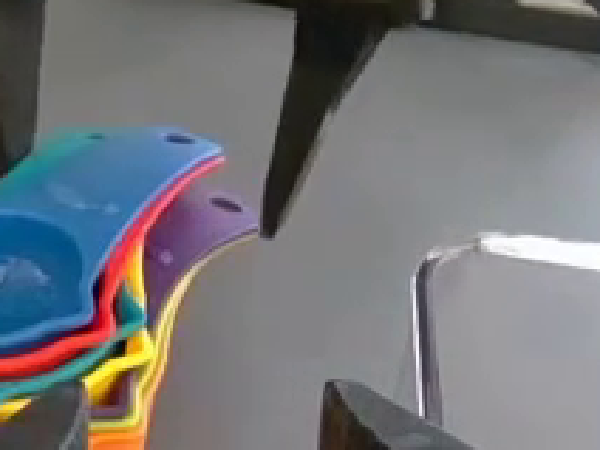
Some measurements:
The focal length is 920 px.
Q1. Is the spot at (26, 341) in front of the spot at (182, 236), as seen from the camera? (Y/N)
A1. Y

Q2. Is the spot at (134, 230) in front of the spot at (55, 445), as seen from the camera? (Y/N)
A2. N

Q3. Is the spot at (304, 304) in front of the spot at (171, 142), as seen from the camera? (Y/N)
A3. N

